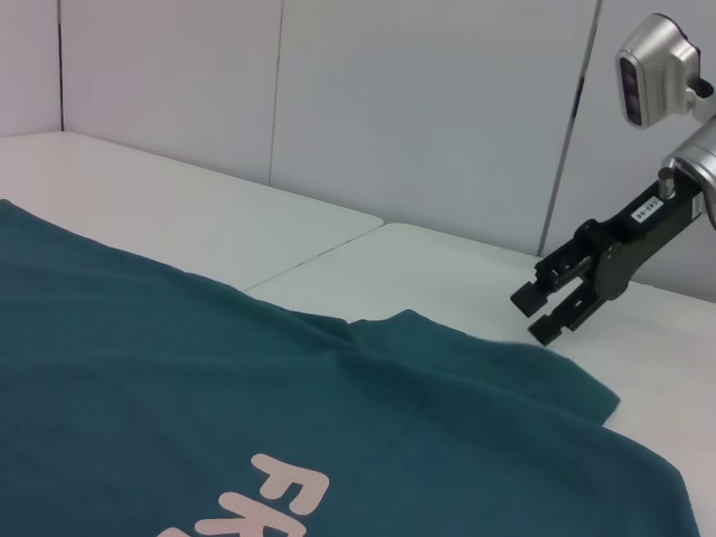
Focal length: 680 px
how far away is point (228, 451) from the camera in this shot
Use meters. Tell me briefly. From the viewpoint of this photo, point (228, 451) is 0.391 m away.
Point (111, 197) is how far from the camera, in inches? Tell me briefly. Point (111, 197) sits 32.2 in from the camera.
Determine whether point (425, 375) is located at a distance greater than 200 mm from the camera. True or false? true
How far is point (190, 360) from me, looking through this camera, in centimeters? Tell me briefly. Along the camera's viewing axis, point (190, 360) is 47.8 cm out.
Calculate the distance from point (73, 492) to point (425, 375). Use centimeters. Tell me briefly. The actual distance between point (73, 492) and point (425, 375) is close to 23.5 cm.
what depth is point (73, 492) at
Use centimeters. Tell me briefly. The z-distance from the camera to point (73, 492) is 34.6 cm.
